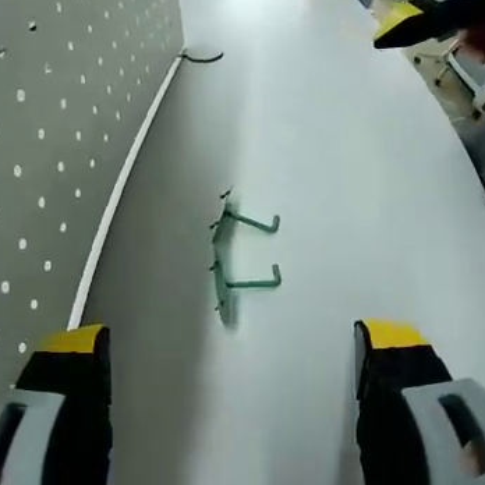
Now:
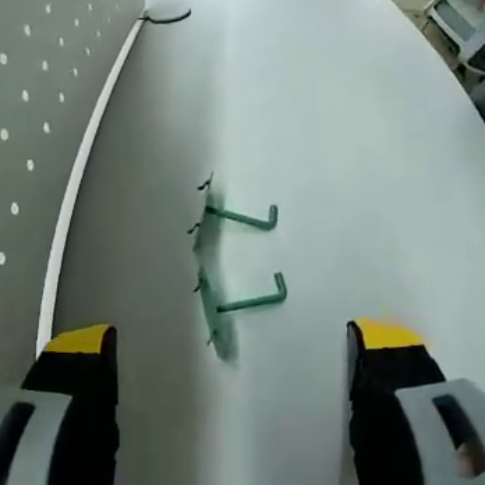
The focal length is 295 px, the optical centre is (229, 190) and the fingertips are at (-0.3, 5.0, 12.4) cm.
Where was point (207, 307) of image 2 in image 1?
[218, 282]
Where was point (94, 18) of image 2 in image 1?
[130, 43]
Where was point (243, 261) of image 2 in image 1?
[249, 253]
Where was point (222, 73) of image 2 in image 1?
[247, 105]
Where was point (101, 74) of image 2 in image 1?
[140, 103]
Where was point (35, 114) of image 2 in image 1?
[70, 122]
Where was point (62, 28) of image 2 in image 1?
[101, 48]
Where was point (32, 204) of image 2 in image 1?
[59, 201]
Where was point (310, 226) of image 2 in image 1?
[305, 232]
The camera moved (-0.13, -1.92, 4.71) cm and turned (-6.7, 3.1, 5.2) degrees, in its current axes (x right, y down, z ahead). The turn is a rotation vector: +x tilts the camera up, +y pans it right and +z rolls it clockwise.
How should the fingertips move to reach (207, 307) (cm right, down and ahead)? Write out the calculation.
In image 1: (218, 282)
Lens distortion: small
Without the rotation = (218, 282) rotated by (6.7, -3.1, -5.2) degrees = (209, 247)
Shift in y = 247 - 307 = -60 px
Pixels from centre = 247 - 190 = 57 px
Depth = (focal length * move down - pixels from centre * move ahead) / shift = (295 * (-1.92) - 57 * 4.71) / (-60) = (-566.4 - 268.47) / (-60) = -834.87 / (-60) = 13.9 cm
Right of the camera ~ -1.1 cm
Down from the camera ~ 5.8 cm
Offset = (right, down, depth) - fingertips = (-1.1, 5.8, 13.9) - (-0.3, 5.0, 12.4) = (-0.8, 0.8, 1.5) cm
Would the fingertips close on that exact spot? maybe
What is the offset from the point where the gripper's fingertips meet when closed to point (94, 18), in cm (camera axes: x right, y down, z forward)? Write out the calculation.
In image 1: (130, 43)
Lens distortion: too large to triangulate
Estimated depth ~ 18.3 cm
Right of the camera ~ -10.5 cm
Down from the camera ~ -13.3 cm
Offset = (right, down, depth) - fingertips = (-10.5, -13.3, 18.3) - (-0.3, 5.0, 12.4) = (-10.2, -18.3, 5.9) cm
Would the fingertips close on that exact spot? no
